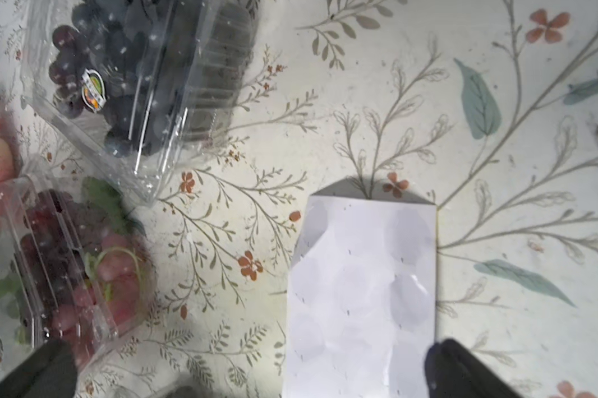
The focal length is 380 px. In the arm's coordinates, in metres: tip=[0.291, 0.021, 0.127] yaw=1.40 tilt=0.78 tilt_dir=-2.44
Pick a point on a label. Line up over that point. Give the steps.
Label: at (91, 80)
Where the gripper would land: (393, 261)
Offset right in the image ≈ -0.157 m
Offset up in the image ≈ 0.087 m
Image right, in the arm's axes = (cos(yaw), sin(yaw)) = (cos(1.40), sin(1.40)) = (0.170, 0.985)
Image up, in the arm's axes = (-sin(yaw), cos(yaw)) = (-0.985, 0.170)
Move = offset right × image right + offset up × image up = -0.157 × (0.170, 0.985) + 0.087 × (-0.985, 0.170) = (-0.112, -0.140) m
New position = tip + move = (0.291, 0.021) + (-0.112, -0.140) = (0.179, -0.119) m
Distance to move = √((-0.112)² + (-0.140)²) = 0.179 m
Lined up before the move (within 0.02 m)? 0.179 ≥ 0.02, so no
